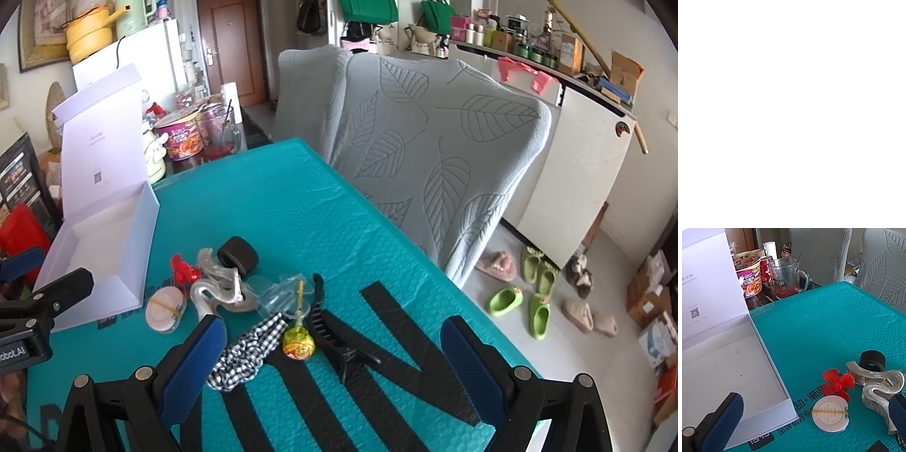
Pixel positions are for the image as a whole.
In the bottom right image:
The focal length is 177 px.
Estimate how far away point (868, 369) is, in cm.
26.3
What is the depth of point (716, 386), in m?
0.274
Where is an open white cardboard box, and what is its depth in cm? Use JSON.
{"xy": [729, 369], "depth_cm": 30.1}
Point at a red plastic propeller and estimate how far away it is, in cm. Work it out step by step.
Position in the image: (838, 384)
Endpoints: (825, 381), (853, 388)
Span in the image = √((853 - 825)² + (388 - 381)²) = 29 px
Actual span ≈ 4.1 cm
Depth = focal length · actual span / span in the image = 177 · 4.1 / 29 = 25.0 cm
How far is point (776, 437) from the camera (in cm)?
21.3
